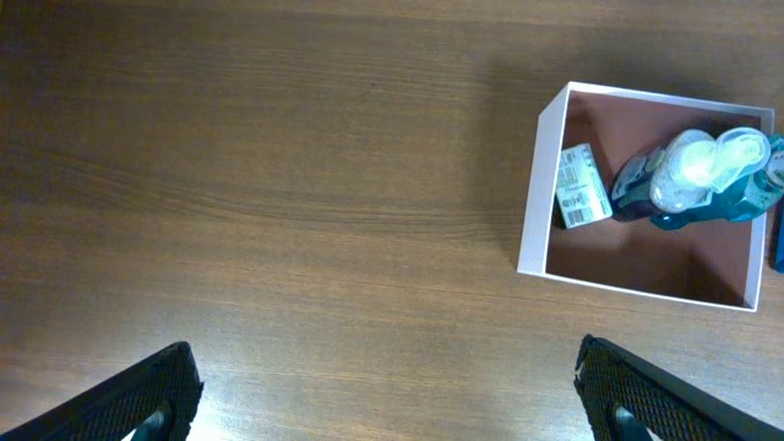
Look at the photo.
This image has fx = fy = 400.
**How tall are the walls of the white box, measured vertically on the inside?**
roughly 93 mm

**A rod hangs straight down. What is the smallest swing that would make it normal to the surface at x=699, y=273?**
roughly 89 deg

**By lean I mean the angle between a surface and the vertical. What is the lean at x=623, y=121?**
roughly 2 deg

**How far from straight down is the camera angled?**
roughly 7 deg

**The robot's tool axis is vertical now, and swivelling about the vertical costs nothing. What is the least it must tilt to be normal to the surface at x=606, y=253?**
roughly 1 deg

